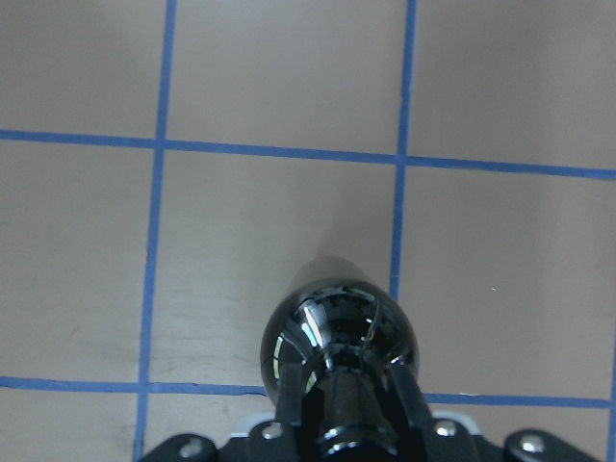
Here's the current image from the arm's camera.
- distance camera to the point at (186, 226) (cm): 44.1
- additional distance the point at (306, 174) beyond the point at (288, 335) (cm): 25.1
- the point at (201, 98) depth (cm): 44.3
